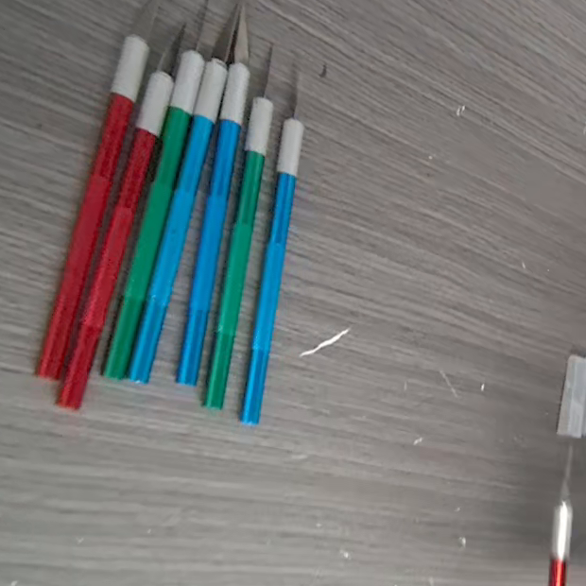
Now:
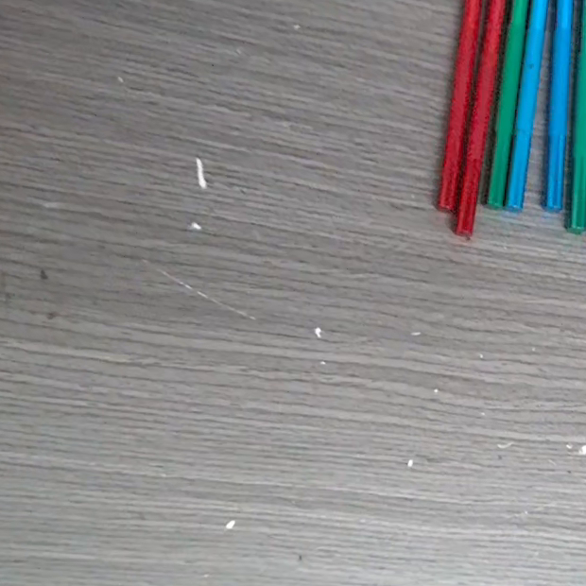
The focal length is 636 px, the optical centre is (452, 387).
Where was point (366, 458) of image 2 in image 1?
out of view
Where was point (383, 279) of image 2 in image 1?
out of view
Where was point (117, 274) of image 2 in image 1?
out of view
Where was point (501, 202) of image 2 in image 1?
[122, 373]
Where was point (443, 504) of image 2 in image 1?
out of view
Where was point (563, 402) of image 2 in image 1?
out of view
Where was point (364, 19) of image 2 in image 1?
out of view
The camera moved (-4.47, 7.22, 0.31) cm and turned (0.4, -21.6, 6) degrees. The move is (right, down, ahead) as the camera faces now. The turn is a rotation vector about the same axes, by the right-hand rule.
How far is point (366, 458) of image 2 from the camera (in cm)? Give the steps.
Same point in image 1: out of view, so can't triangulate
Depth by eye ~ 23.9 cm
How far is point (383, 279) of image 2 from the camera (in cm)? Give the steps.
Same point in image 1: out of view, so can't triangulate
Depth by eye ~ 24.2 cm
